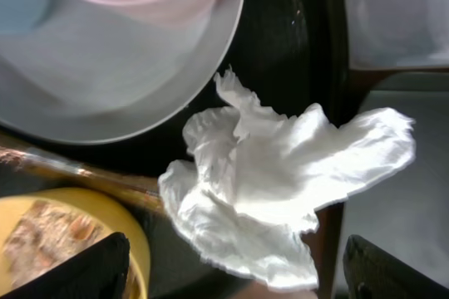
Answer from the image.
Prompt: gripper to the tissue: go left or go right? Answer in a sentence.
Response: To bring the tool in line with the tissue, nudge it right.

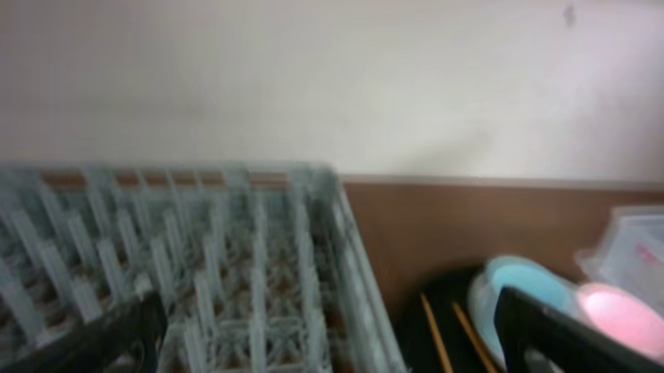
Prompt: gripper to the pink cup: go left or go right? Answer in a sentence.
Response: To bring the tool in line with the pink cup, nudge it right.

